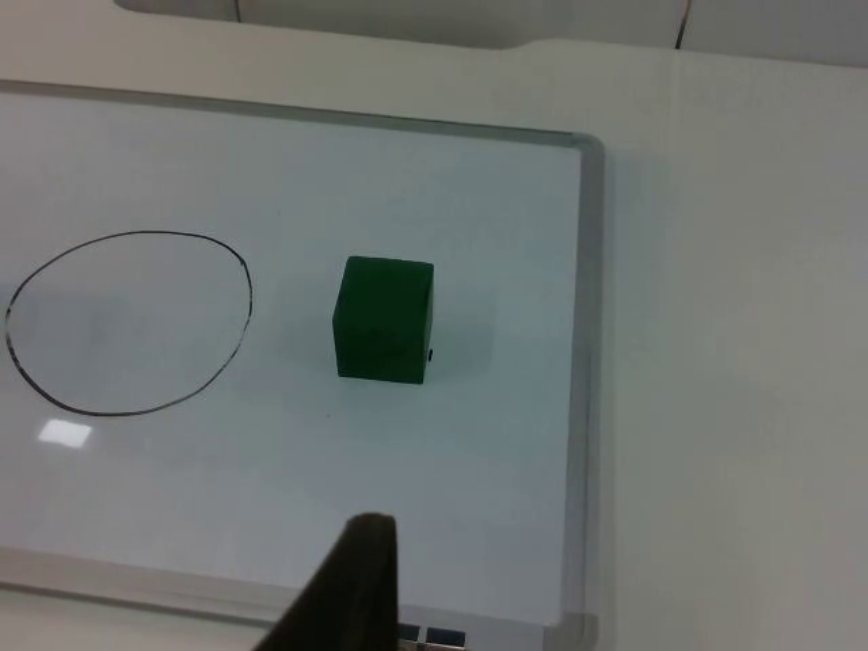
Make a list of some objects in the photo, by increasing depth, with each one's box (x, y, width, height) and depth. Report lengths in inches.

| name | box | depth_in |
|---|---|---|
| whiteboard | [0, 92, 582, 532] | 16.8 |
| green cube | [332, 256, 102, 128] | 17.0 |

